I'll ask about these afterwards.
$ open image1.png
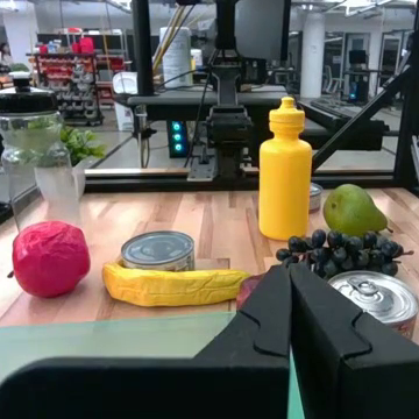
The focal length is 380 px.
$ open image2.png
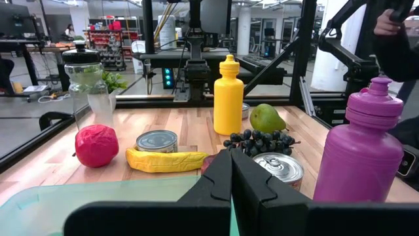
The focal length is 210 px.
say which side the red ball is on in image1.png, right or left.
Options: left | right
left
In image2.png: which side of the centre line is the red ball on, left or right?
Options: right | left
left
